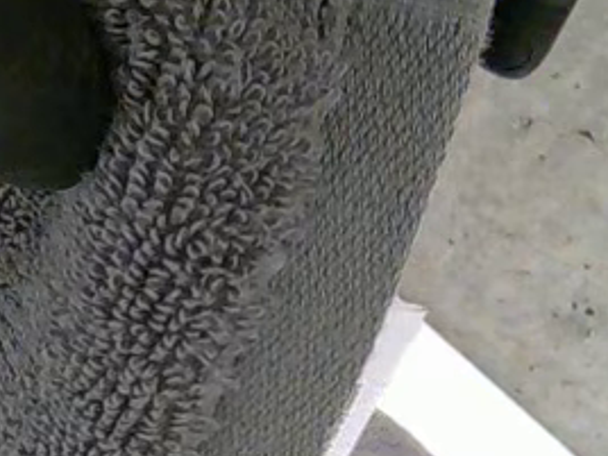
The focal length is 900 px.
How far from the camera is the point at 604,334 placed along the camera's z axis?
61.5 centimetres

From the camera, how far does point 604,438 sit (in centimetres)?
60.8

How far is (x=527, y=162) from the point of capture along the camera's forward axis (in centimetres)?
64.8

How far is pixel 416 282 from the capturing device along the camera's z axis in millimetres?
678

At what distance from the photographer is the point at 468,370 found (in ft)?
2.063

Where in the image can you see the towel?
[125,364]
